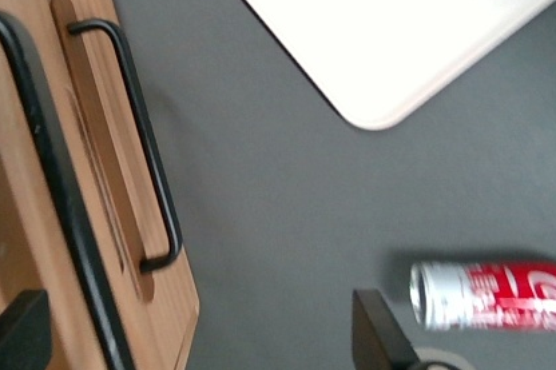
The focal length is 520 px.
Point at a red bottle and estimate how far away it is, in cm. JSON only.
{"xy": [540, 295], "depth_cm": 41.8}
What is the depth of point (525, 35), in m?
0.420
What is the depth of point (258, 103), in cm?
44.9
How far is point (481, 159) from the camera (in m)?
0.440
